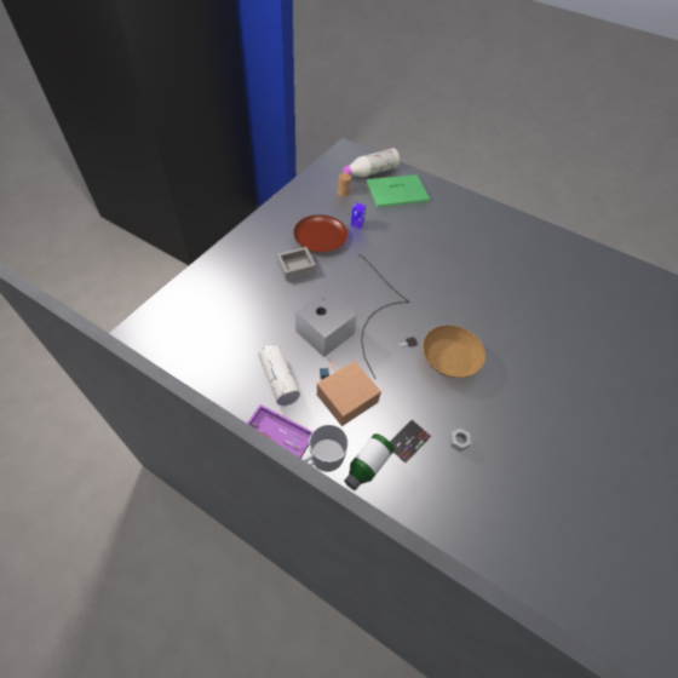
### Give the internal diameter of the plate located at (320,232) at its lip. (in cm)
~15.0cm.

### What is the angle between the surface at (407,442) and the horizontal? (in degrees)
~0 degrees.

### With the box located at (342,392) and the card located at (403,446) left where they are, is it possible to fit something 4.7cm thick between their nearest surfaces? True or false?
True.

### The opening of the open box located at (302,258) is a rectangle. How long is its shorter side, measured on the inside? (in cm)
~5.7cm.

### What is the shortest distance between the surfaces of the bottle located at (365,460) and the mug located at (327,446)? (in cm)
~1.2cm.

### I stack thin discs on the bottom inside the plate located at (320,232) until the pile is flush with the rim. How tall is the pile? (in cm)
~1.2cm.

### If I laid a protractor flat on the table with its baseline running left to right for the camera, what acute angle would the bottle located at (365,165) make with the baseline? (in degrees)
~29 degrees.

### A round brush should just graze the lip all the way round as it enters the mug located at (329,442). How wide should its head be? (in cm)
~7.3cm.

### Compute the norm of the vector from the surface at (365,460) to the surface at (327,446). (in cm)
~9.9cm.

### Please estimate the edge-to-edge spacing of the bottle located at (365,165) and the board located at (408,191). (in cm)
~1.3cm.

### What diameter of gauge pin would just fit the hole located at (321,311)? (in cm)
~2.5cm.

